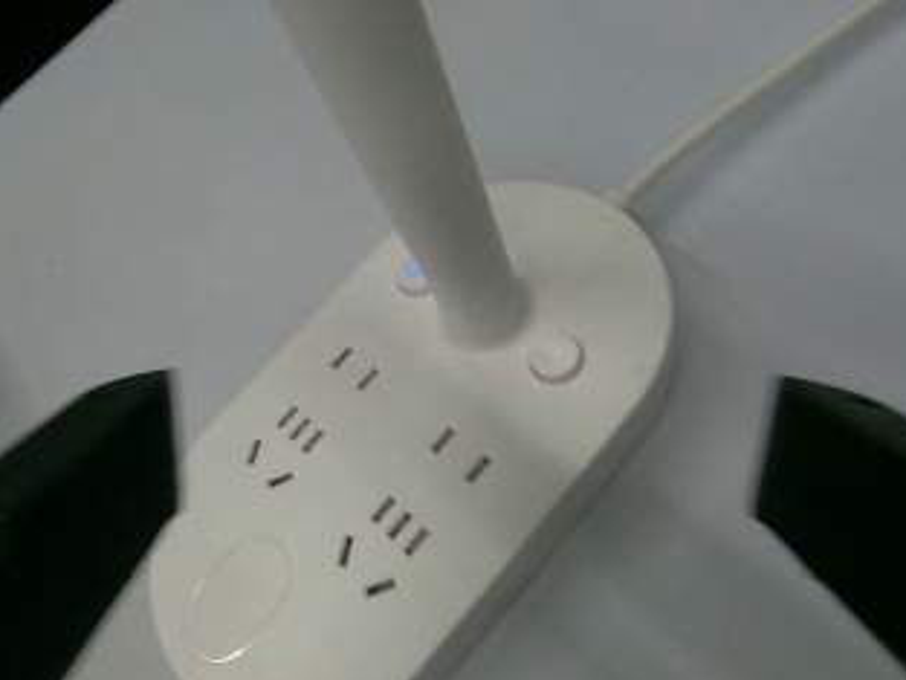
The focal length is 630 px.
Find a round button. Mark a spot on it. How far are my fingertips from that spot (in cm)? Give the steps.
Where the fingertips would meet: pixel (451, 383), depth ≈ 11.2 cm
Round button: pixel (557, 354), depth ≈ 16.8 cm
Forward = object depth - fingertip depth = 16.8 - 11.2 = 5.6 cm
Right of the fingertips ≈ 3.3 cm
Down from the fingertips ≈ -0.4 cm
Straight-line distance = √(forward² + right² + down²) = √(5.6² + 3.3² + (-0.4)²) = 6.5 cm
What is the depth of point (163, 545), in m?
0.185
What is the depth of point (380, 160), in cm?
11.9
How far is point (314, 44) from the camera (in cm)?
9.8
